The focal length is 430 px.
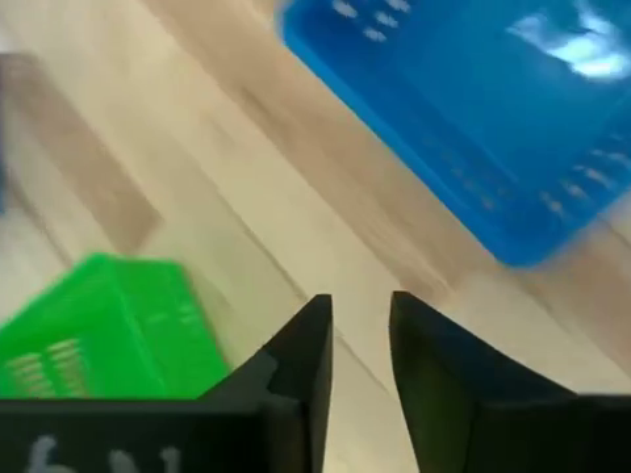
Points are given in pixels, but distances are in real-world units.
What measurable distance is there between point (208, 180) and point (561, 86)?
18.4 centimetres

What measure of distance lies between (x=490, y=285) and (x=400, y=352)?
4.24 inches

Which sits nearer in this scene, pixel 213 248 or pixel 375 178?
pixel 375 178

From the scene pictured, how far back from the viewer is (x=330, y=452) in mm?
233

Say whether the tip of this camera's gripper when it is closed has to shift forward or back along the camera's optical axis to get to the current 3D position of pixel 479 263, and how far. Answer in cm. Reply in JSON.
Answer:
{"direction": "forward", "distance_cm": 7.9}

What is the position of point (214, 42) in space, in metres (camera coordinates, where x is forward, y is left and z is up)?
(0.241, 0.057, 0.109)

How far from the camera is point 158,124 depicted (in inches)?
10.49

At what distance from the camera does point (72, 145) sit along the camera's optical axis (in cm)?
30.6

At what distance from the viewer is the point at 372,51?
20.0 cm

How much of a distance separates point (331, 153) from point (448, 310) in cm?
9.5

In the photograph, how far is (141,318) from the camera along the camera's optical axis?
21.7 cm

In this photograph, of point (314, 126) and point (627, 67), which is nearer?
point (627, 67)

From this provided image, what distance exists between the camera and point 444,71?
18.6 cm

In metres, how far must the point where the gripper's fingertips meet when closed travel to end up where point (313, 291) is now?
0.120

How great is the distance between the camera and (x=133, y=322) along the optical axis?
0.213m

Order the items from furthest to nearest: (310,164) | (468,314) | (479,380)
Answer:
(310,164) > (468,314) > (479,380)

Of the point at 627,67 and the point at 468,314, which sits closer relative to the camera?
the point at 627,67

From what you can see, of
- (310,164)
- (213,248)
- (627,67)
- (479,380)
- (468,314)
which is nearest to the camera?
(479,380)

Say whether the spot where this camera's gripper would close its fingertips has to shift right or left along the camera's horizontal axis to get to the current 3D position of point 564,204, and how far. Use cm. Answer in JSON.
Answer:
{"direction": "right", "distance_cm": 8.6}

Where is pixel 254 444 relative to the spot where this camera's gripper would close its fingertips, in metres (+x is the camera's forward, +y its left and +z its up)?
(-0.071, 0.017, 0.001)

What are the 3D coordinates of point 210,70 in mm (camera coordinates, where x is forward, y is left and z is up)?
(244, 60, 95)

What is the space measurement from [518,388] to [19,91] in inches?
15.68

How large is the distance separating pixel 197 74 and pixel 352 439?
222 mm

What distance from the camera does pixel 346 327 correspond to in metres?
0.221

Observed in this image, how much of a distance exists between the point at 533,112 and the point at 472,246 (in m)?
0.060

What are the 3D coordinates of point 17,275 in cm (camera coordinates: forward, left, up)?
(35.7, 24.9, -3.2)

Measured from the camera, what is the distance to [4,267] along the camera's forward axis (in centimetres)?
36.5
